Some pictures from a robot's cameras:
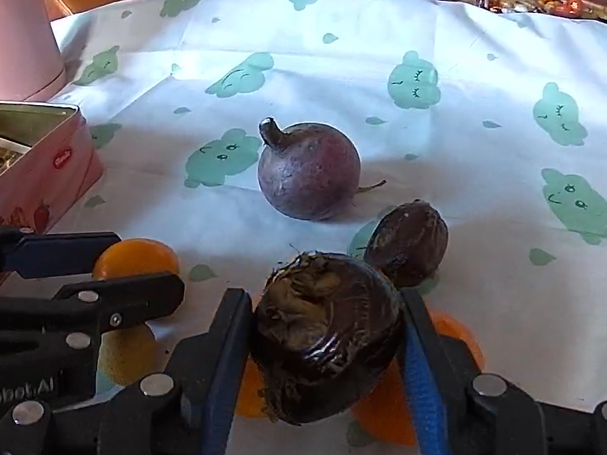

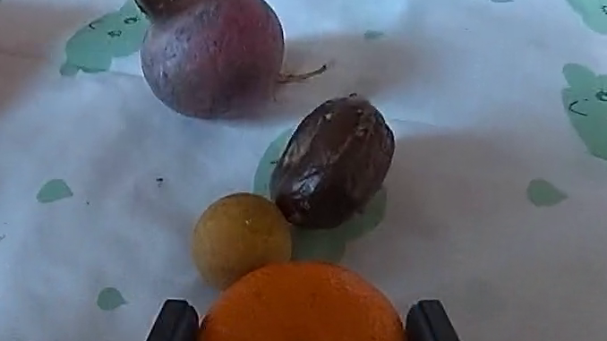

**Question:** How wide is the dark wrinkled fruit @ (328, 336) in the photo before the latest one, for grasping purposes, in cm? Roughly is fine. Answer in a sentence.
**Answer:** I'd say 4 centimeters.

